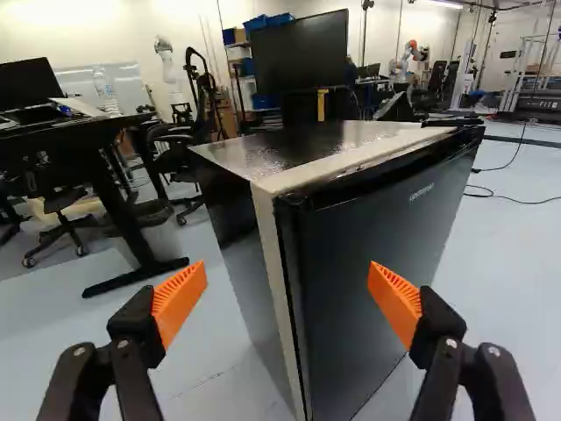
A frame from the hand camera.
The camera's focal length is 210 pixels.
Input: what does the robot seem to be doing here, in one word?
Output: approaching
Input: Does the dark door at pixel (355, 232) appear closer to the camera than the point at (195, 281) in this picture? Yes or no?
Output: No.
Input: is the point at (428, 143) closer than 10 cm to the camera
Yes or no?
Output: No.
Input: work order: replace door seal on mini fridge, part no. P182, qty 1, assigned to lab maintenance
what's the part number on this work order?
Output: P182
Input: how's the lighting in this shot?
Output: bright indoor lighting
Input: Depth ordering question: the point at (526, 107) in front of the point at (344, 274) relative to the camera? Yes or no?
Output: No.
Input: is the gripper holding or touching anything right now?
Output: it doesn't look like it's holding anything, since the fingers are open.
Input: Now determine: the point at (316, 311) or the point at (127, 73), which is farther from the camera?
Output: point at (127, 73)
